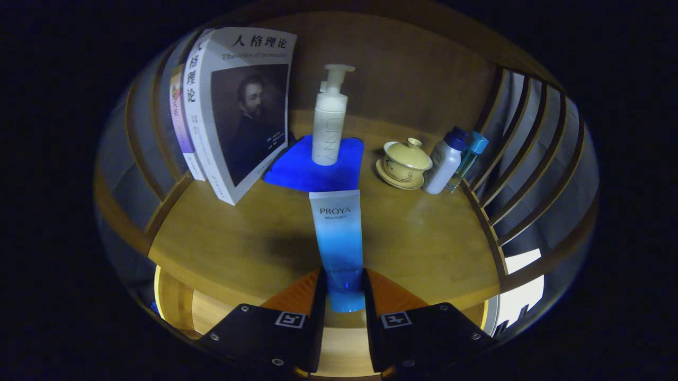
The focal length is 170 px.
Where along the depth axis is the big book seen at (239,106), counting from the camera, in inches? 5.4 inches
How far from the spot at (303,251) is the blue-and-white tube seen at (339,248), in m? 0.073 metres
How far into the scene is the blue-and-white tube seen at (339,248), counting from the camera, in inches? 4.8 inches
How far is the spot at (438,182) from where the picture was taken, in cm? 25.3 centimetres
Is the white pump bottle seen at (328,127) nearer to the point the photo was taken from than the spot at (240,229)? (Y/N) N
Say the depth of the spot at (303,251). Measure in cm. 17.7 centimetres
